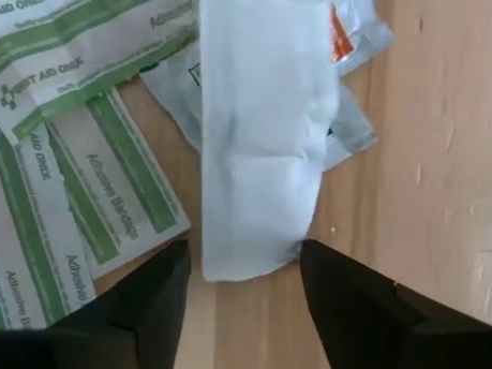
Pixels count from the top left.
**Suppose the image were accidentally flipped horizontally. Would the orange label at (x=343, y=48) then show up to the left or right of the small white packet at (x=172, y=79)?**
left

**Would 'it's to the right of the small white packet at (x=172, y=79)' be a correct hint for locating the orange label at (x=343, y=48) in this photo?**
yes

